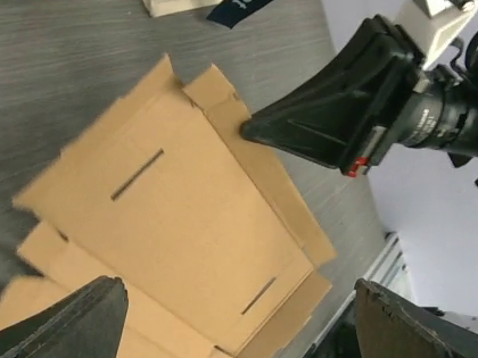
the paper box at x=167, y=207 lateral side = left
